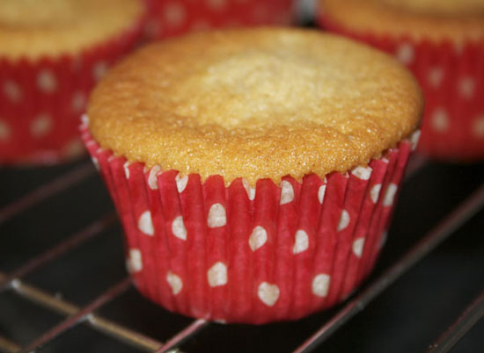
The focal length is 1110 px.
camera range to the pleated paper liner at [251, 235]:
22.5 cm.
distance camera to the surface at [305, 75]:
24.1 cm.
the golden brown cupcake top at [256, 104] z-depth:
23.3 cm.
